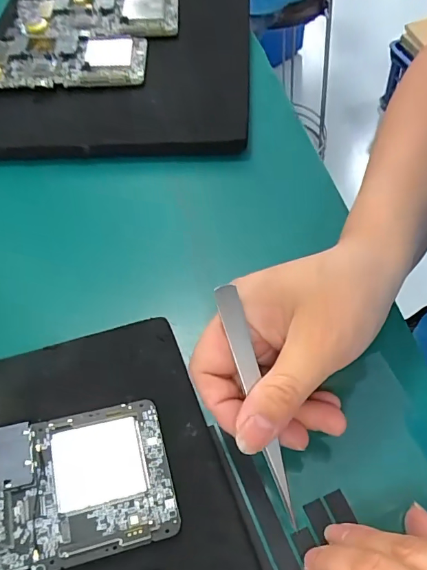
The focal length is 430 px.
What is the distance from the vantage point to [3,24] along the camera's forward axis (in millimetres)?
467

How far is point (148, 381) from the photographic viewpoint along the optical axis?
24.0cm

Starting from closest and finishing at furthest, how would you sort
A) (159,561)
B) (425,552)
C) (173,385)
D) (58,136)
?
(425,552)
(159,561)
(173,385)
(58,136)

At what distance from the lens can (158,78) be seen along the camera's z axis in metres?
0.424

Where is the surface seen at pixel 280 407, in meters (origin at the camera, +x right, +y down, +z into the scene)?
(0.029, 0.053, 0.174)

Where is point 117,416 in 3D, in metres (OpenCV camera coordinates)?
(-0.050, 0.071, 0.219)

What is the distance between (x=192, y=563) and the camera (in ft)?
0.579

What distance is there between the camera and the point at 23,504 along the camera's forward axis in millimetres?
191

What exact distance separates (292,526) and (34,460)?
132mm

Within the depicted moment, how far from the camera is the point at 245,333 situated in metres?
0.192

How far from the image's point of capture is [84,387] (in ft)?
0.787

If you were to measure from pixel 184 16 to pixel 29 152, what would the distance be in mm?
220

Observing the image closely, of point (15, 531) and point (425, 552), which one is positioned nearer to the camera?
point (425, 552)

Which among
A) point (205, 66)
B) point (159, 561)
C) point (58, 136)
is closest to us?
point (159, 561)

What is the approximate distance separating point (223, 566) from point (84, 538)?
6.5 cm

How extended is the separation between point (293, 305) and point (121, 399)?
0.368 ft

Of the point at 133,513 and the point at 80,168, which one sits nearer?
the point at 133,513

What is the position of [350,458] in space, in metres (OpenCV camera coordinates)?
(0.075, 0.096, 0.214)

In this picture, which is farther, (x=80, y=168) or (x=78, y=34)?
(x=78, y=34)

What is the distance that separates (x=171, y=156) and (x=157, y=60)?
0.123 m

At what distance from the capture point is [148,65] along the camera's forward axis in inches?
17.13

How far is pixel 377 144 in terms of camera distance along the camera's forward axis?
0.295 meters
